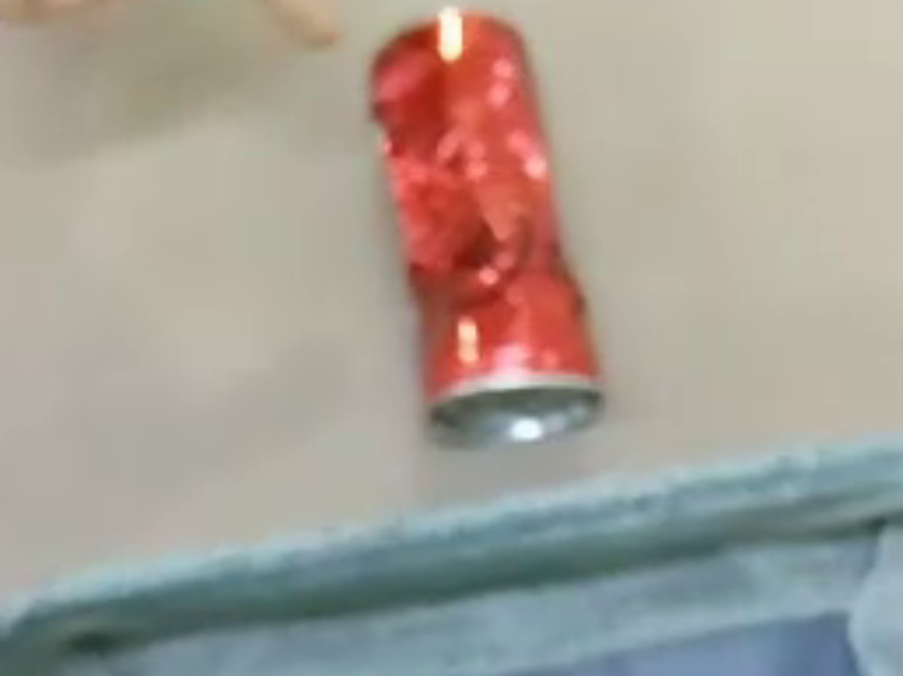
What's the grasp width for the crushed red can located at column 481, row 229 (cm)? A rough figure will do. Just the number.
5
Tell me how long the crushed red can located at column 481, row 229 is, end to end. [cm] A rough figure will do. Just the number.
13
i need the depth for the crushed red can located at column 481, row 229
[cm] A rough figure will do. Just the number.
36
